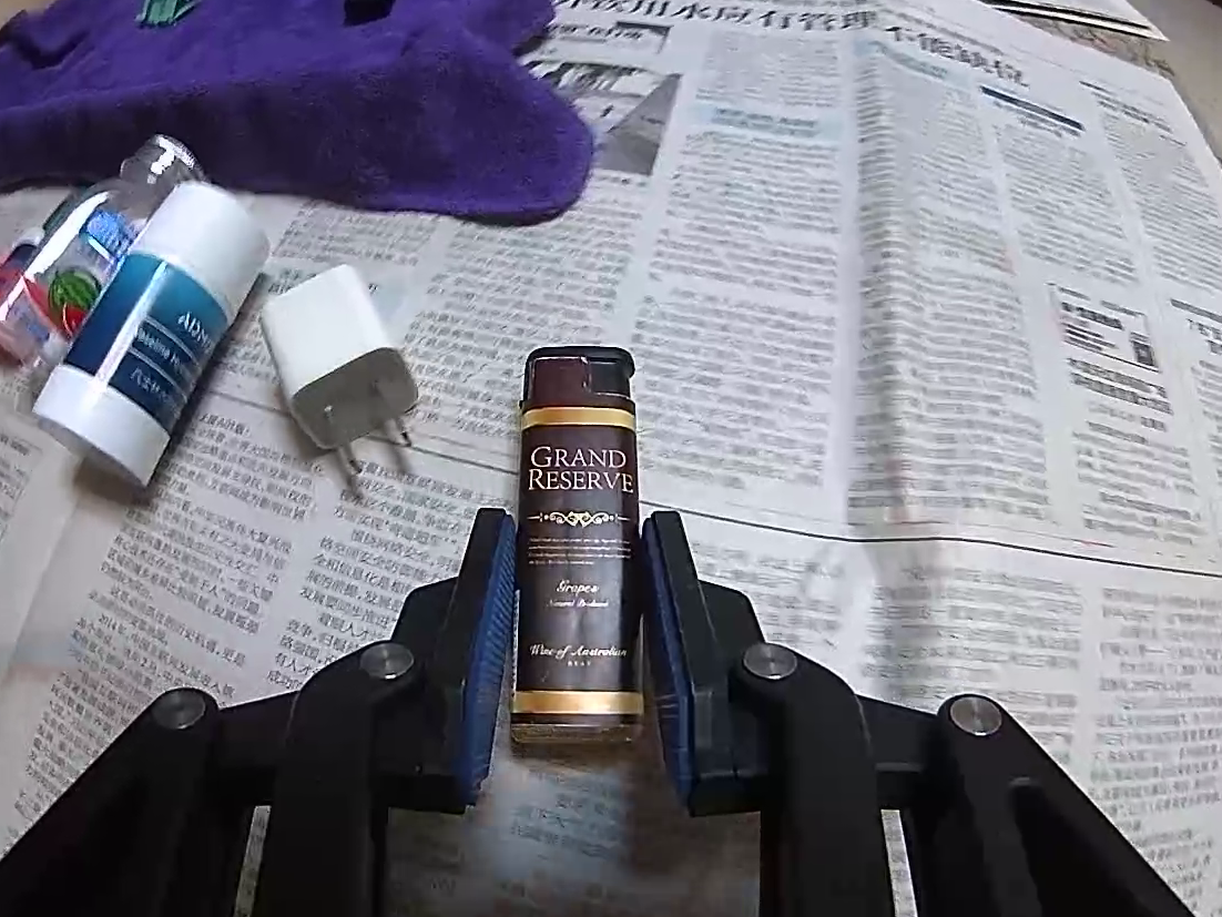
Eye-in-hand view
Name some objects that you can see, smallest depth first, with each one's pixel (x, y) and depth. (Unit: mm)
- white blue bottle: [125, 379]; 133 mm
- white charger plug: [344, 379]; 138 mm

